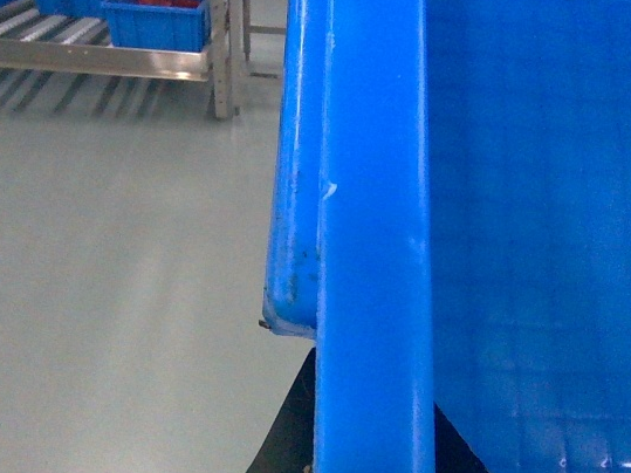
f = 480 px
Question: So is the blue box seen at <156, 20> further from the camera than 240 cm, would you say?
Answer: No.

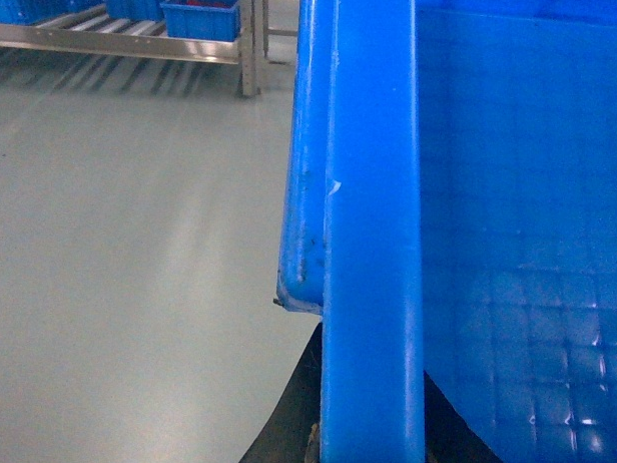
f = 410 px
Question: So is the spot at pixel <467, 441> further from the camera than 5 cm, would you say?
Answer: Yes.

